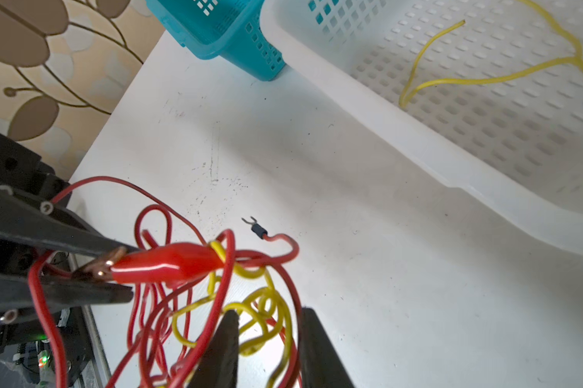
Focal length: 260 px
[request] in this photo, which way does the red plug have to slide to end up at the white basket @ (x=528, y=141): right or left?
Options: left | right
[reply] right
[request] Imagine the robot picked up the red plug and placed it at the white basket @ (x=528, y=141). Would it have moved the object closer to the camera or farther from the camera?
Options: closer | farther
[reply] farther
[request] To land on the red plug, should the white basket @ (x=528, y=141) move up or down on screen?
Options: down | up
[reply] down
